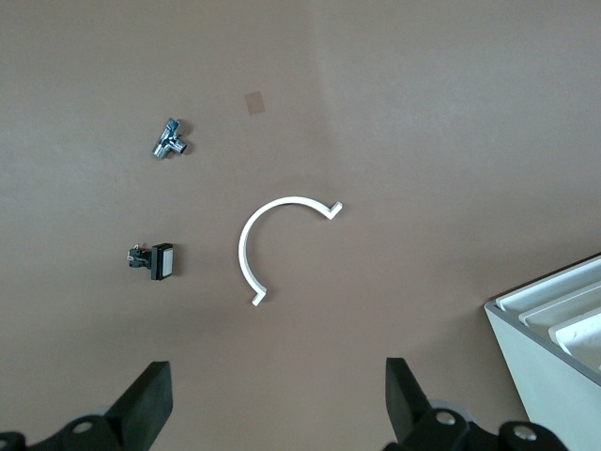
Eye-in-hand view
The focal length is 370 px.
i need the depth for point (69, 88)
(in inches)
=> 20.4
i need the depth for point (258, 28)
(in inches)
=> 20.1
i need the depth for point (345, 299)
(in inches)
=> 22.3
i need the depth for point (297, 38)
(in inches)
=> 20.2
